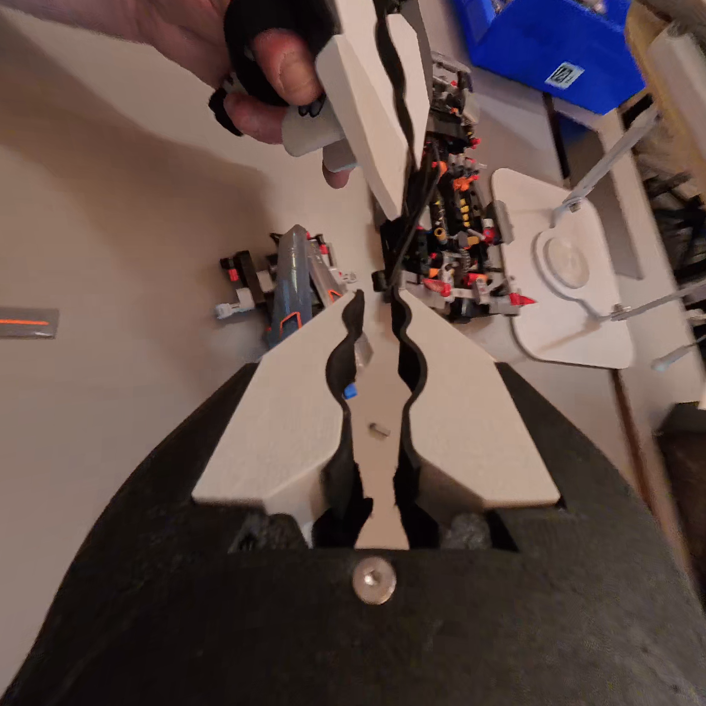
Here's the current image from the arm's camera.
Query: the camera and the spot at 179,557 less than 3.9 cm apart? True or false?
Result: false
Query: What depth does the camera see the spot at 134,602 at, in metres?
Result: 0.055 m
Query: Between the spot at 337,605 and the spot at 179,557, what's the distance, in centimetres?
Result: 2.6 cm
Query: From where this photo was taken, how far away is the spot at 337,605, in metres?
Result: 0.050 m
